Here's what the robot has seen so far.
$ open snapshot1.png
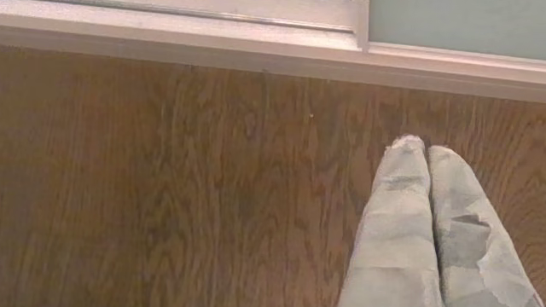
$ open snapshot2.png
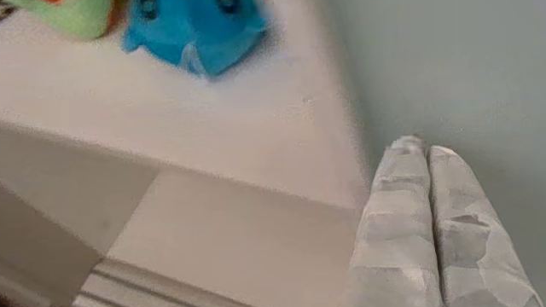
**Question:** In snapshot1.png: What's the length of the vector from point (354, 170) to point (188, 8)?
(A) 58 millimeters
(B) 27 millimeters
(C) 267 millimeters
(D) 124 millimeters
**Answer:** C

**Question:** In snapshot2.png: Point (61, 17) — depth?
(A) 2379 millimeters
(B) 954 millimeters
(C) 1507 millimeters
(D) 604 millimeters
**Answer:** D

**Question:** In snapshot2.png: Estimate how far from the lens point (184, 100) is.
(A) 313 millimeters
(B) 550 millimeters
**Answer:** B

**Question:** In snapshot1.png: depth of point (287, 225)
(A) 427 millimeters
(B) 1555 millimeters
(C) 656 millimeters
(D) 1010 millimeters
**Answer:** C

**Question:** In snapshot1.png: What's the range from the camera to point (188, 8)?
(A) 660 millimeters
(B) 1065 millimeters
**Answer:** A

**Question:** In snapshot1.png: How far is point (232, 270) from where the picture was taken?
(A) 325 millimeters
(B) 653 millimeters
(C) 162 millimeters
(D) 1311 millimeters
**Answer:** B

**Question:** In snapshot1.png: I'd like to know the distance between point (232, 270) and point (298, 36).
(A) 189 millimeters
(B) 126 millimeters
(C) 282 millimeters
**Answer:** C

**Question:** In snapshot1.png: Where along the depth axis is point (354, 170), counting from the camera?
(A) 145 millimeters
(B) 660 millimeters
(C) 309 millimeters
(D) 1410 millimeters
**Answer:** B

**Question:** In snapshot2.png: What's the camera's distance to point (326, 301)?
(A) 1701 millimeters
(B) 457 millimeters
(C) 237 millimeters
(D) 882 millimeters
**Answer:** D

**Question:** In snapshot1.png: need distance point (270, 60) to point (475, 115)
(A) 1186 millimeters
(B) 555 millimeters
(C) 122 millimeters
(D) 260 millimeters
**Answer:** D

